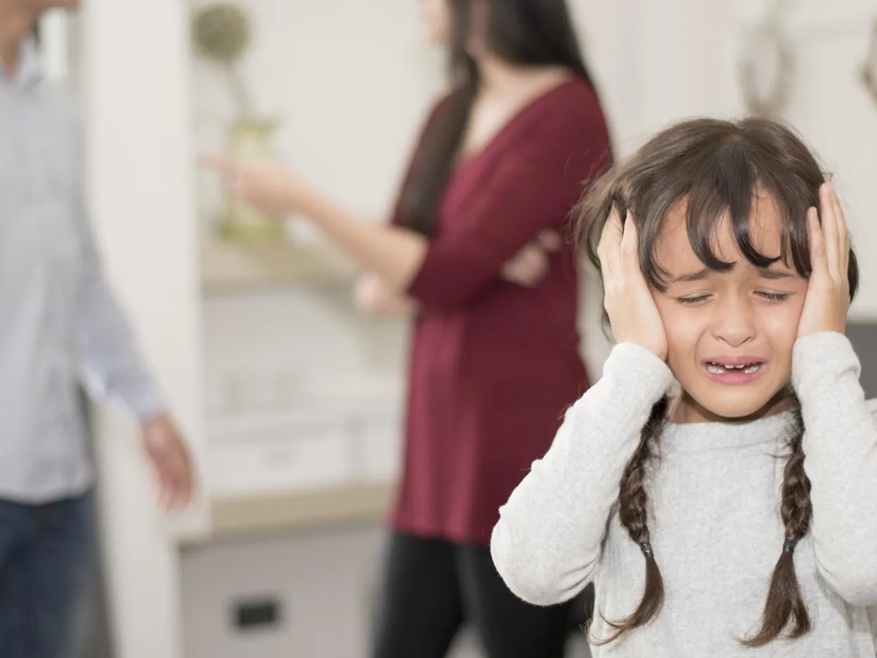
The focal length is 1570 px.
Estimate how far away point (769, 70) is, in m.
3.684
